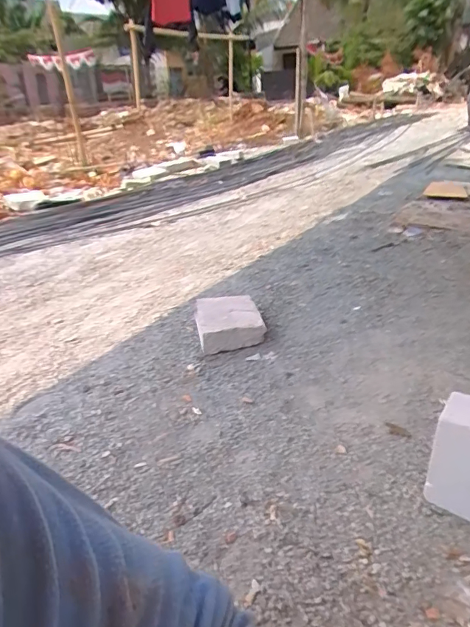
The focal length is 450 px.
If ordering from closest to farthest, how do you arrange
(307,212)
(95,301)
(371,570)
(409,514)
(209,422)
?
(371,570), (409,514), (209,422), (95,301), (307,212)

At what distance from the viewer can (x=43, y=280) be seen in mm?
1900

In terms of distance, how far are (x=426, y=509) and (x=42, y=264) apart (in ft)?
6.068

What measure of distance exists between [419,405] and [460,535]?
359 mm

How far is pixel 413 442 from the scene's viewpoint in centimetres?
98.0

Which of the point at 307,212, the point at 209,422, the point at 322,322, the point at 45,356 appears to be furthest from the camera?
the point at 307,212

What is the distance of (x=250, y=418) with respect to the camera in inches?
42.13

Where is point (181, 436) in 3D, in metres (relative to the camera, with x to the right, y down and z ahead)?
(-0.123, 0.284, 1.025)

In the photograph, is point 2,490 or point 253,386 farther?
point 253,386

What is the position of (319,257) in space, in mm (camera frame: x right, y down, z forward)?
(387, -259, 2048)

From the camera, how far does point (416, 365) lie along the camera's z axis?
1247 millimetres

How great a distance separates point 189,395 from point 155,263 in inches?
41.14

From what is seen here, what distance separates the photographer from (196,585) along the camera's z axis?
0.244 metres

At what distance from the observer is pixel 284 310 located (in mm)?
1601

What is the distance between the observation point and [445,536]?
779 mm

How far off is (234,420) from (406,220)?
1943mm

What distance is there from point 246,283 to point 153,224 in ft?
3.565

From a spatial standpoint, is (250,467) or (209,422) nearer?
(250,467)

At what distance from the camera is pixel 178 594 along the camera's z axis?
224 mm

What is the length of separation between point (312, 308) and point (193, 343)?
468mm

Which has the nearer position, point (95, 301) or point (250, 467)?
point (250, 467)

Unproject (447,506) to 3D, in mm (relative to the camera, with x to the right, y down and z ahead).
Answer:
(392, 356, 821)

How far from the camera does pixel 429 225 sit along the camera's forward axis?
7.953 feet
